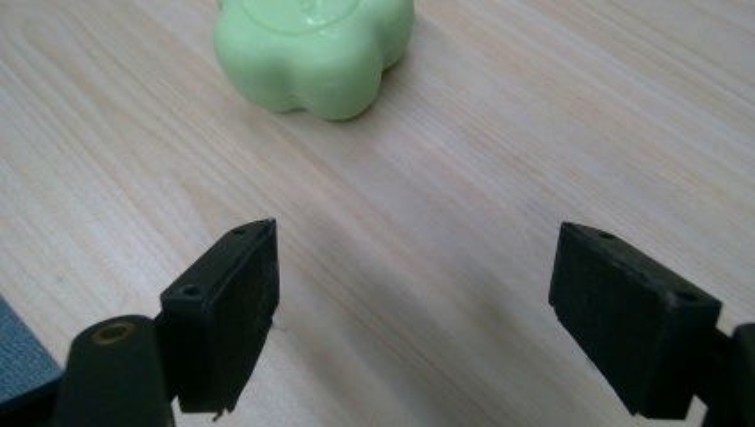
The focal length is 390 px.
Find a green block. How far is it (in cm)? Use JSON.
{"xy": [317, 48], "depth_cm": 11.0}
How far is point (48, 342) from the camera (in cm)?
12.5
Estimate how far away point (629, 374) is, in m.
0.070
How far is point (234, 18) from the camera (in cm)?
11.3
